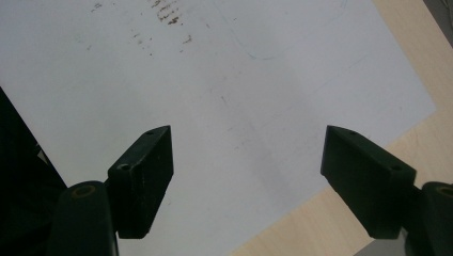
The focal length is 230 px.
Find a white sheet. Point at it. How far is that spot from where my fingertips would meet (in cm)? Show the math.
Where the fingertips would meet: pixel (244, 141), depth: about 11.2 cm
White sheet: pixel (224, 96), depth: about 31.8 cm
Forward = object depth - fingertip depth = 31.8 - 11.2 = 20.6 cm
Right of the fingertips: about -1.0 cm
Down from the fingertips: about -4.9 cm
Total distance = sqrt(forward^2 + right^2 + down^2) = sqrt(20.6^2 + (-1.0)^2 + (-4.9)^2) = 21.2 cm
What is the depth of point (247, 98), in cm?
31.9
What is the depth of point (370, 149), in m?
0.079
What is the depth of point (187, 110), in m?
0.314
